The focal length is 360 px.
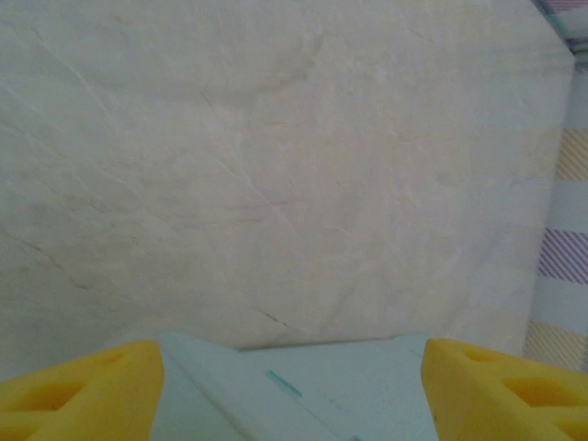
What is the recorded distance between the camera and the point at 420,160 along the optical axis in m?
0.261

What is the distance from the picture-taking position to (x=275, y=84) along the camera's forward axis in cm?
15.9

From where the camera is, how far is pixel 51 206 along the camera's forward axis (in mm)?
108

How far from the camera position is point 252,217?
0.162m

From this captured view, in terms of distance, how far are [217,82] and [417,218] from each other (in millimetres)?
189

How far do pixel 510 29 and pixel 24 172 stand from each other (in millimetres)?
411

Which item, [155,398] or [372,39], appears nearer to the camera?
[155,398]

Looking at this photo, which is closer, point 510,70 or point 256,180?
point 256,180

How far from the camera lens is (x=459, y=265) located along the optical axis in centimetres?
35.0

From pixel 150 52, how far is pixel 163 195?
0.049 m

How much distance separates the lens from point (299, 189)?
180mm

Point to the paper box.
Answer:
[349, 386]

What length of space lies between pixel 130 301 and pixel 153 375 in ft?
0.159

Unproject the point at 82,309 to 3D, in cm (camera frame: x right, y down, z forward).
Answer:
(-6.9, 2.9, 11.9)

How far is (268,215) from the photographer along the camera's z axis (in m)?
0.169

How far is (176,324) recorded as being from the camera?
0.145m

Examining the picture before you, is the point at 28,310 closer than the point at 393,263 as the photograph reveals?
Yes

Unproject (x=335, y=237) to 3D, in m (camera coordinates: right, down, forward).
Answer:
(0.027, 0.009, 0.207)
